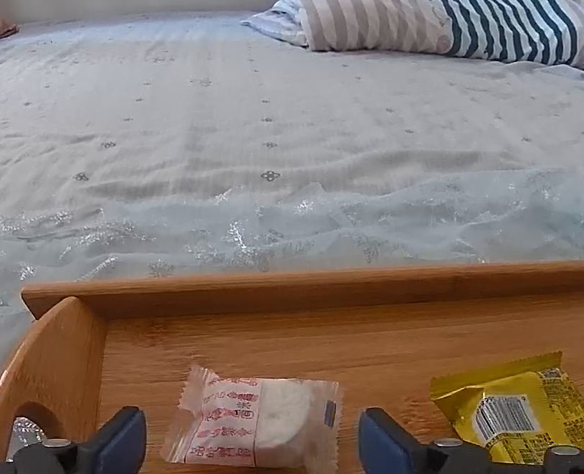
Which one is deeper in the image, the spot at x=163, y=223 or the spot at x=284, y=101? Answer in a sentence. It would be the spot at x=284, y=101.
The spot at x=376, y=346 and the spot at x=334, y=76: which of them is farther from the lens? Answer in a sentence. The spot at x=334, y=76 is more distant.
Estimate the distance between the camera and the spot at x=155, y=97. Tell me briefly. 633 millimetres or so.
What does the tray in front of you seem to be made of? Wood, possibly bamboo
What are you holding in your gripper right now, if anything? Nothing; the gripper is open
Compare the depth of the grey bed at x=186, y=137 and the wooden handled tray at x=332, y=284; which is closer to the camera? Answer in a sentence. The wooden handled tray is the nearer one.
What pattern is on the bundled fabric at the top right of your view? It has stripes, some beige and white and some dark teal and white.
